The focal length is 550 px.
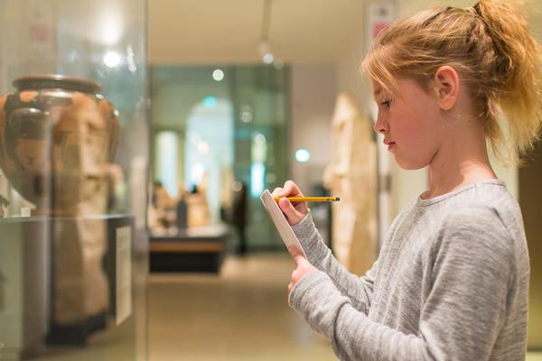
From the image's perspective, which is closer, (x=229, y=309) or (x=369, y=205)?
(x=369, y=205)

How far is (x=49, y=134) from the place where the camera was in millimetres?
2217

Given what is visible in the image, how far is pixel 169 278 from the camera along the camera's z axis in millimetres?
6957

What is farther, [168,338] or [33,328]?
[168,338]

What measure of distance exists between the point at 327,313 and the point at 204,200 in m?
7.57

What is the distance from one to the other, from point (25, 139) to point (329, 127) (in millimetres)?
5893

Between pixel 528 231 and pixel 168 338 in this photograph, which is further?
pixel 168 338

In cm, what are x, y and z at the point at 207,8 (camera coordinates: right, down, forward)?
(-58, -158, 504)

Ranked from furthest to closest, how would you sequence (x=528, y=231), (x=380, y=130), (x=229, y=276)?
(x=229, y=276) > (x=528, y=231) > (x=380, y=130)

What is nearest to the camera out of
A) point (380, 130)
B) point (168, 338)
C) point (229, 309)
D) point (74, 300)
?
point (380, 130)

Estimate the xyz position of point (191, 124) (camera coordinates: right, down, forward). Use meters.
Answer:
(-1.58, -1.13, 10.95)

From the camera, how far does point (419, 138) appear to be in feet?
3.11

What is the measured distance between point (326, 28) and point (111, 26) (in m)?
3.20

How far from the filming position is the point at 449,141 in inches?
37.1

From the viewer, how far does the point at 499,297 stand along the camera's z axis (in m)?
0.79

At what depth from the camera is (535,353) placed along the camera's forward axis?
2.03 metres

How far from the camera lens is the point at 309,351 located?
369 cm

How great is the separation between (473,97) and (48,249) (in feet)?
9.10

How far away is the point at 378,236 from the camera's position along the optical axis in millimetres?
4312

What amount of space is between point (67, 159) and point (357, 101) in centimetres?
252

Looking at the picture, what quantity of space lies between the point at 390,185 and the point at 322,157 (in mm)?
2019

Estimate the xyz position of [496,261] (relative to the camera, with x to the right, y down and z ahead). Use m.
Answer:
(0.32, 0.12, 0.78)

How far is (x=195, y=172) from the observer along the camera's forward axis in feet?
30.7
